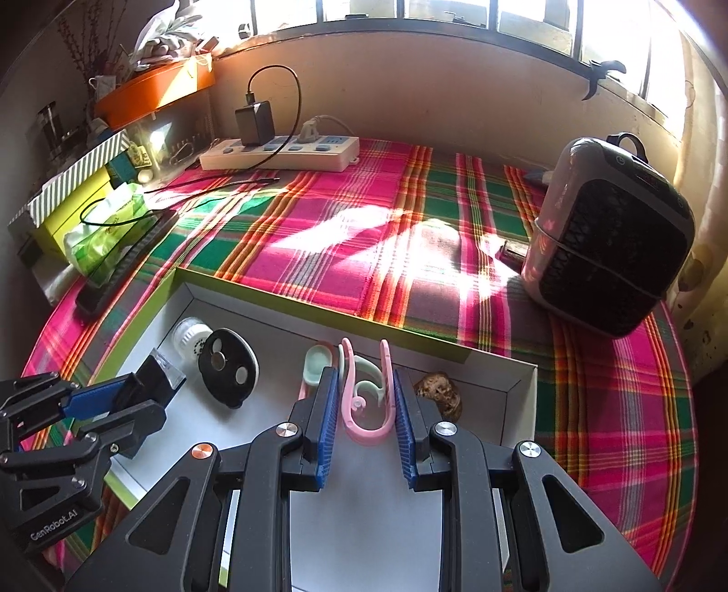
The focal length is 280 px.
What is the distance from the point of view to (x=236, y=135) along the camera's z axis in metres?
0.475

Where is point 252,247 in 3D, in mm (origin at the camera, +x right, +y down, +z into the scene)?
(-98, -52, 234)

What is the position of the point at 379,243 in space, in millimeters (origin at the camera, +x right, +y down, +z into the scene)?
(15, -52, 232)

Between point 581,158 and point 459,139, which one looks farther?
point 459,139

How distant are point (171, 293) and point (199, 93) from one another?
484 millimetres

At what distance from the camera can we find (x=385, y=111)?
38.3 cm

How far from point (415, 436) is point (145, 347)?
0.622 feet

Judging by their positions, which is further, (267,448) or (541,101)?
(541,101)

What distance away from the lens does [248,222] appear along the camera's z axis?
25.7cm

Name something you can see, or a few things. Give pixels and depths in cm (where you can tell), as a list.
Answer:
- tablecloth [364,227]: 24.6 cm
- window [455,14]

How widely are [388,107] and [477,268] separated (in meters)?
0.340

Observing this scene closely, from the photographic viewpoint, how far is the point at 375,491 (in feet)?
0.392

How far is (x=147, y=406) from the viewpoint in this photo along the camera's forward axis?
4.16 inches

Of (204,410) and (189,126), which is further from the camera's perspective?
(189,126)

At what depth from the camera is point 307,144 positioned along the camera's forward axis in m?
0.331

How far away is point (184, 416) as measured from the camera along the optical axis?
0.460 ft

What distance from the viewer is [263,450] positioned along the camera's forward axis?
0.069 meters

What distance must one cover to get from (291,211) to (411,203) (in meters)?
0.124
